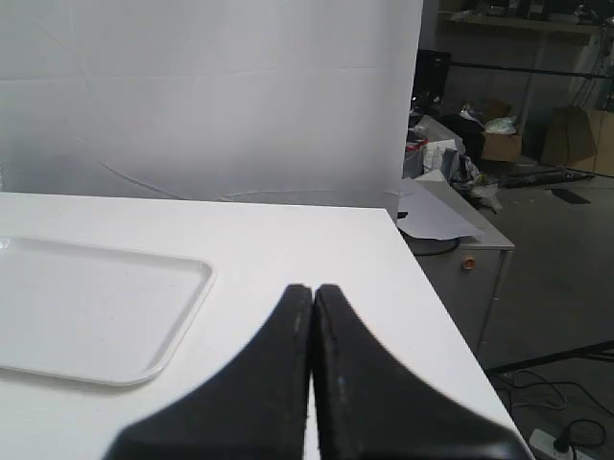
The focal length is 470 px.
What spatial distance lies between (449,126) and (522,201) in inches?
31.08

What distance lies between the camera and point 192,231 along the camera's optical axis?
635 millimetres

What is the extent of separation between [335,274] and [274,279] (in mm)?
75

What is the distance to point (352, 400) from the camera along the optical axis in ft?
0.215

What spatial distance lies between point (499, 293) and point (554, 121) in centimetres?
319.6

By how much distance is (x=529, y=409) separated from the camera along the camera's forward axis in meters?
1.446

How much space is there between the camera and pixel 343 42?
0.734m

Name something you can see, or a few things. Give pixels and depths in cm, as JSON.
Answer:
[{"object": "tray", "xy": [95, 315], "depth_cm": 45.3}, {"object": "white backdrop", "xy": [212, 95], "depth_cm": 75.0}]

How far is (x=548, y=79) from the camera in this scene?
3697mm

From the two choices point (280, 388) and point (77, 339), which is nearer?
point (280, 388)

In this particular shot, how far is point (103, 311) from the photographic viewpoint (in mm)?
459

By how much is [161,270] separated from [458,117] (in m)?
3.396

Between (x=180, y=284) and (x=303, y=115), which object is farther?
(x=303, y=115)

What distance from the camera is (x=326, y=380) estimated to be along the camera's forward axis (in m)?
0.079

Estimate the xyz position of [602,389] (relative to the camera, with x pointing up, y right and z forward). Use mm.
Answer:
(-584, 964, 1555)

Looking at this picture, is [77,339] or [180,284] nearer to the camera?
[77,339]

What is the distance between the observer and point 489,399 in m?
0.401

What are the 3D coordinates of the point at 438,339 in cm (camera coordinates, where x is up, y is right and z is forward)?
(-12.7, 13.1, 46.9)
